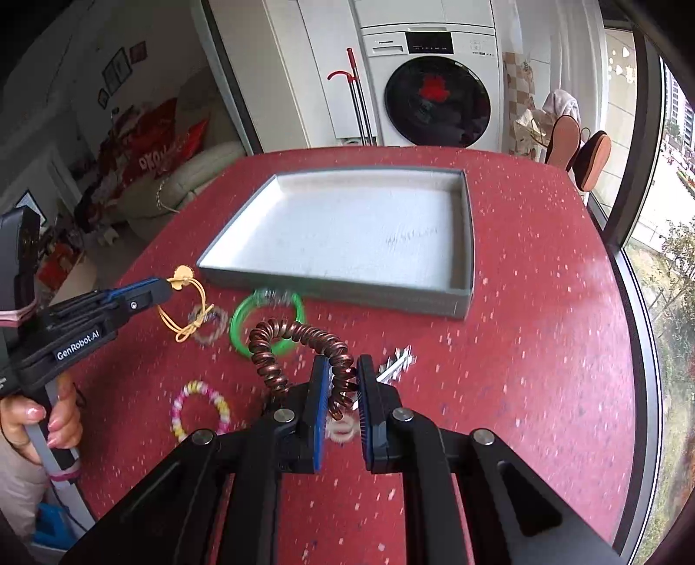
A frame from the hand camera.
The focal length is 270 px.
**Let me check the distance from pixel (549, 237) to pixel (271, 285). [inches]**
12.7 inches

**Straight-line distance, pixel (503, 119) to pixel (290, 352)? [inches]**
53.0 inches

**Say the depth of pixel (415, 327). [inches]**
8.5 inches

